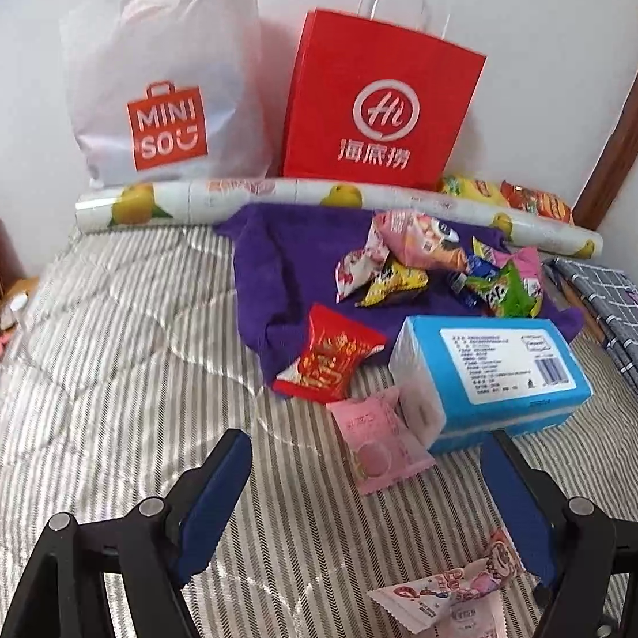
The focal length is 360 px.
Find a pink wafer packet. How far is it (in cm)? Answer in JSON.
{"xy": [381, 439], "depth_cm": 22.5}
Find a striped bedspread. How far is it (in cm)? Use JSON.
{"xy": [130, 356], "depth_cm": 23.9}
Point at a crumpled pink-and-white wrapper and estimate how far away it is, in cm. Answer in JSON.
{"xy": [450, 603], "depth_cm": 14.4}
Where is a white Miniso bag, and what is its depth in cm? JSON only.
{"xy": [164, 85], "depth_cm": 25.1}
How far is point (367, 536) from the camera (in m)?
0.20
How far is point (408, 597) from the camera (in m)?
0.14
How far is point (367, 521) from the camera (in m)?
0.20
